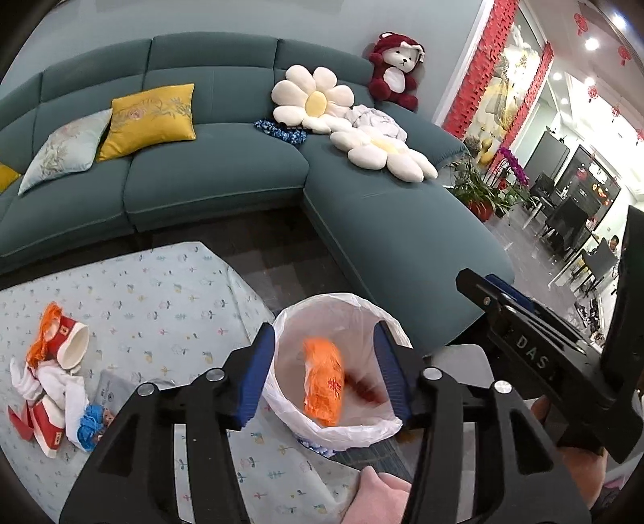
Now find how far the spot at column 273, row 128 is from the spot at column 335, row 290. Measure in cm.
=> ~76.5cm
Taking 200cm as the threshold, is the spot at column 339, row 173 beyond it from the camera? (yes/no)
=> No
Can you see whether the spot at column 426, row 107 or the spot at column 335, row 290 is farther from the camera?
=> The spot at column 426, row 107
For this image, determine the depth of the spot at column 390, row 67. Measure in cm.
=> ~129.6cm
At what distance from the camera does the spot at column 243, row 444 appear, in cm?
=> ~24.8cm
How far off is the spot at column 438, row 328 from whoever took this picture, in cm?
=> ~57.8cm
